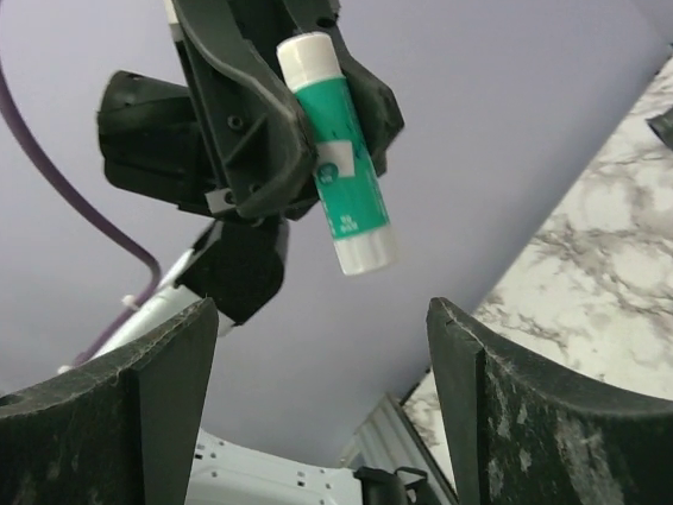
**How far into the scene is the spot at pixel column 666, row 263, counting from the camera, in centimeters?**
The spot at pixel column 666, row 263 sits about 51.7 centimeters away.

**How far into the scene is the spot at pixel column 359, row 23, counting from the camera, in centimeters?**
The spot at pixel column 359, row 23 sits about 65.2 centimeters away.

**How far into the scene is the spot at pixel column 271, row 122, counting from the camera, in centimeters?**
The spot at pixel column 271, row 122 sits about 15.2 centimeters away.

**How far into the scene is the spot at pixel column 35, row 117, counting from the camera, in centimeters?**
The spot at pixel column 35, row 117 sits about 59.7 centimeters away.

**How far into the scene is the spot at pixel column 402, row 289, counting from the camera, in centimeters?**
The spot at pixel column 402, row 289 sits about 76.0 centimeters away.

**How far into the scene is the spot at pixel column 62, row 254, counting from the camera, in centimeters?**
The spot at pixel column 62, row 254 sits about 64.3 centimeters away.

